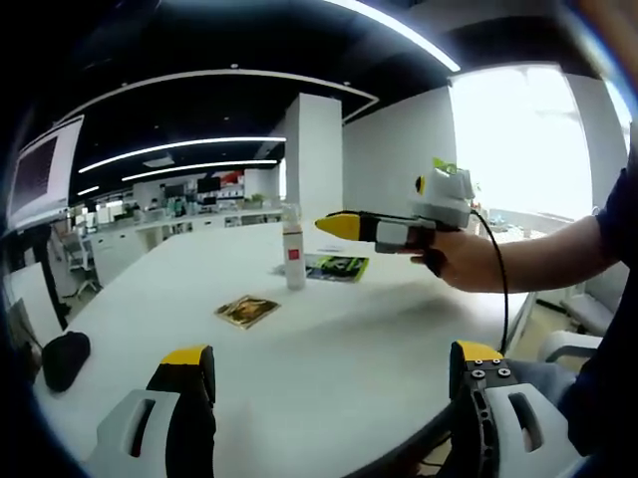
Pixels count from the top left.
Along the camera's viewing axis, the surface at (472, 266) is 7.9 inches out.
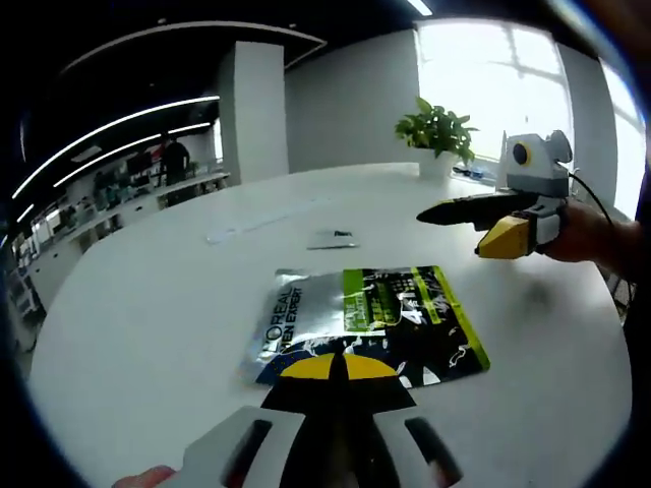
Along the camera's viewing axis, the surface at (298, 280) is 7.7 inches out.
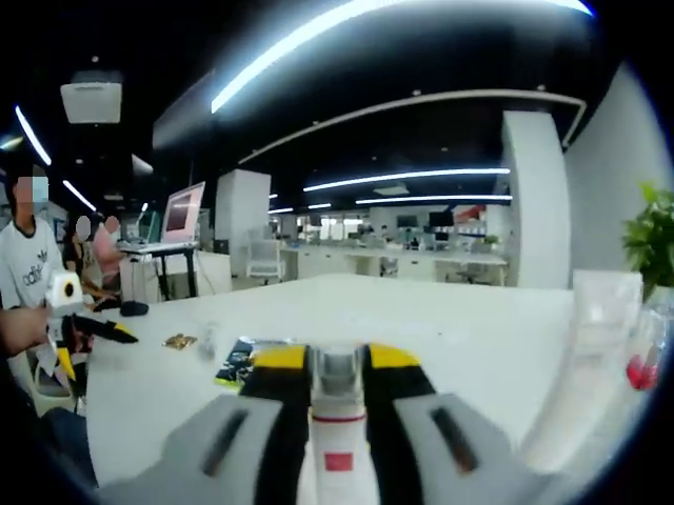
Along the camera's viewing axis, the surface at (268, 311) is 22.4 inches out.
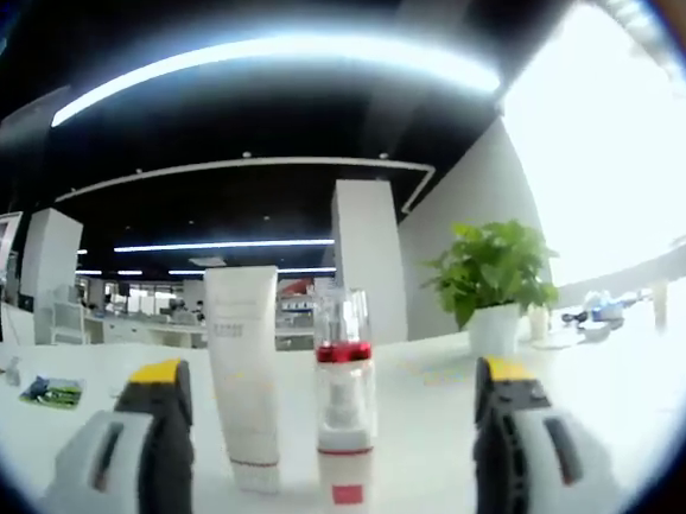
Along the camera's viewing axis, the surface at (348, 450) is 3.4 inches out.
